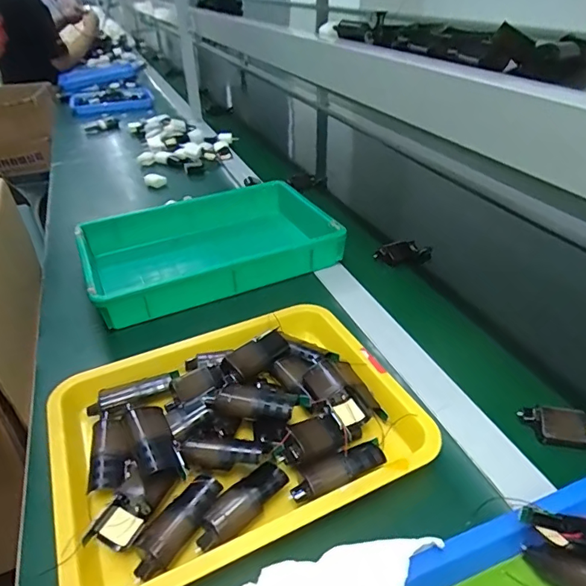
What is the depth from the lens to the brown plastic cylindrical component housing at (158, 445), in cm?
42.9
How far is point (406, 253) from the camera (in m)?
0.772
